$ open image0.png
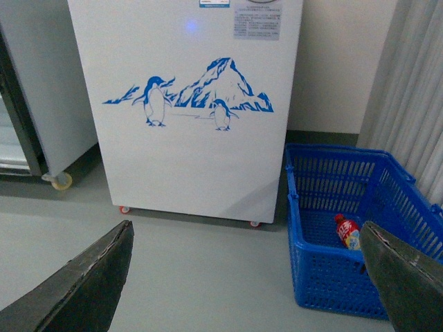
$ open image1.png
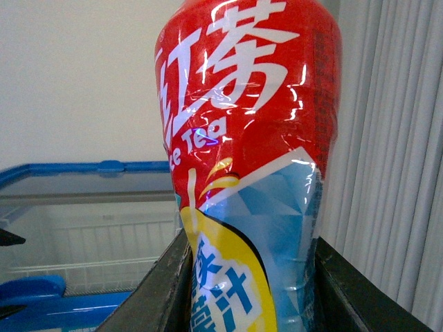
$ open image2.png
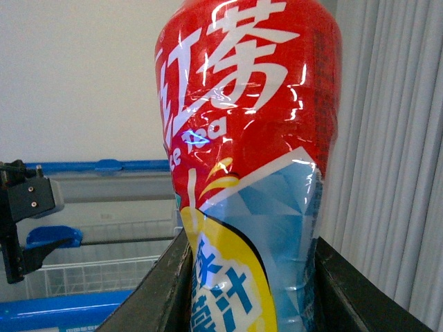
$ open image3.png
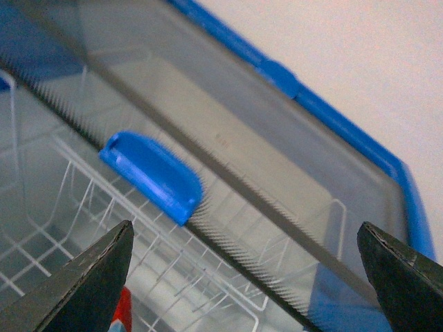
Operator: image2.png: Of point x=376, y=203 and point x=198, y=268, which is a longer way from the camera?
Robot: Probably point x=376, y=203.
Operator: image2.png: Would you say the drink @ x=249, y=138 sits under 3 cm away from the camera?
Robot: No
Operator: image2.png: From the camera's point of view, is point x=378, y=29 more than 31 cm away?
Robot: Yes
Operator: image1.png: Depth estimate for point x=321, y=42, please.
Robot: 7.1 cm.
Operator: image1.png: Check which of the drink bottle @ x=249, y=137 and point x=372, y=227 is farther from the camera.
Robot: point x=372, y=227
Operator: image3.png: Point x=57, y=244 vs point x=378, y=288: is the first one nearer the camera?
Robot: No
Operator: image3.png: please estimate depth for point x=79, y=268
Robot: 7.4 cm from the camera.
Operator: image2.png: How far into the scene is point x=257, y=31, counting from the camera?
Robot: Somewhere near 6.9 cm.
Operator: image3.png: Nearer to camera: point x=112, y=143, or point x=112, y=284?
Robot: Point x=112, y=284 sits closer.
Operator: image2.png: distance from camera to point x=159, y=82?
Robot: I'd say 8.2 cm.
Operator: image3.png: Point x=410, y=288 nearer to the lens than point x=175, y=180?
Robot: Yes
